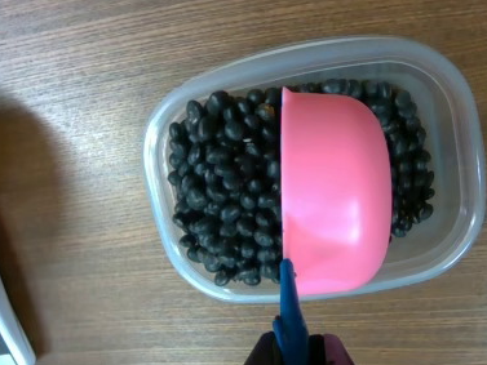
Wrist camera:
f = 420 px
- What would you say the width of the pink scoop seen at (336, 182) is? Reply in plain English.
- Around 40mm, I'd say.
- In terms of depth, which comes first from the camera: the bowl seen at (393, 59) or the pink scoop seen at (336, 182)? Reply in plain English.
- That would be the pink scoop.
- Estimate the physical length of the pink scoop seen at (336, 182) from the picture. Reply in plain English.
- It's about 75mm long.
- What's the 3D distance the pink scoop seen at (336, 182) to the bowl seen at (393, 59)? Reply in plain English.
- Around 74mm.
